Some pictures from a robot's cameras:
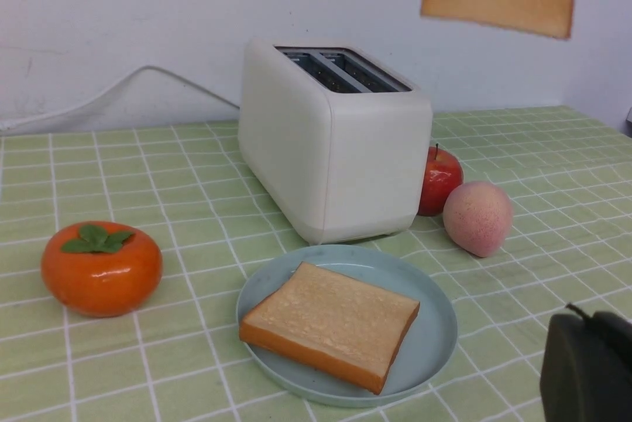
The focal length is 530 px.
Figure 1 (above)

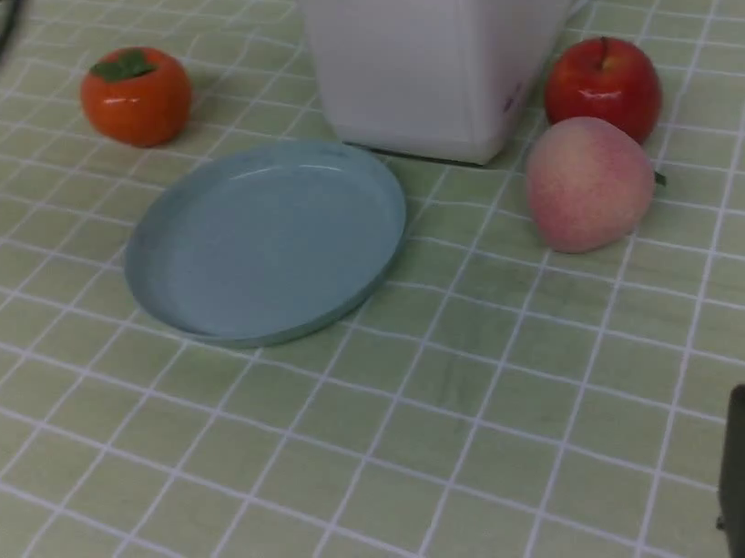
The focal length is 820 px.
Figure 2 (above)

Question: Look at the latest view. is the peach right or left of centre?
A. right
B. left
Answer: A

